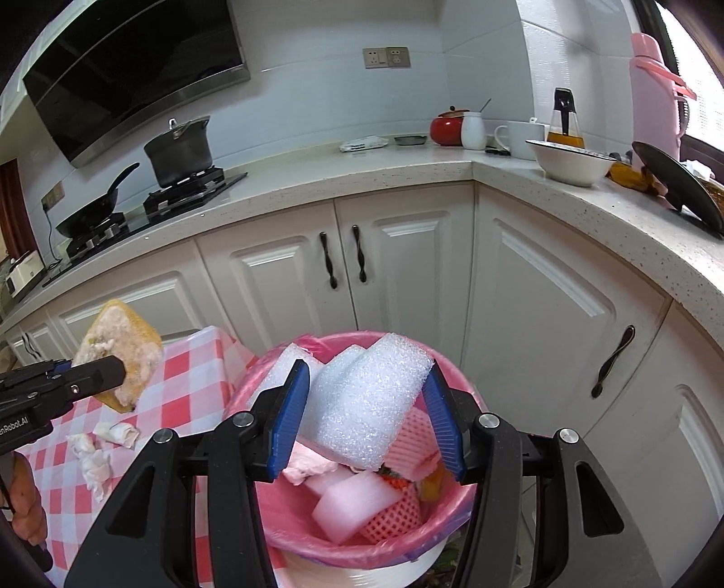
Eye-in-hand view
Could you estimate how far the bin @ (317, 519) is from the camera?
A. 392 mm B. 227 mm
B
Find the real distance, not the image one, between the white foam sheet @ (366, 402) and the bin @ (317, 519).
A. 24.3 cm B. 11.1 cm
A
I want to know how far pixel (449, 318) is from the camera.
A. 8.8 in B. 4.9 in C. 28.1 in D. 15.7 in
C
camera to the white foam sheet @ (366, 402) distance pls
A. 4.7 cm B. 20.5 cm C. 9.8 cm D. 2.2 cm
C
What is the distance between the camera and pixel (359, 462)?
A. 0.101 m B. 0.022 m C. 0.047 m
A
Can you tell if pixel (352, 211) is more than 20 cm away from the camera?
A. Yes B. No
A
